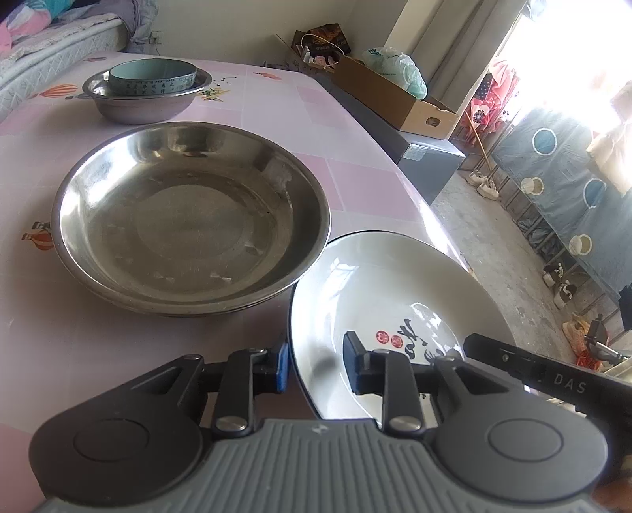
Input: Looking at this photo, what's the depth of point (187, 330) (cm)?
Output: 15.5 cm
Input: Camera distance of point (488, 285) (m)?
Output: 1.209 m
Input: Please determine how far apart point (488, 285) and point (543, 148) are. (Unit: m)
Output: 1.347 m
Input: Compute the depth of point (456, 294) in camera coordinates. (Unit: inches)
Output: 8.4 in
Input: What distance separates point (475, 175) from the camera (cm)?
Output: 199.6 cm
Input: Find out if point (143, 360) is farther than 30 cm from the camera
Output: no
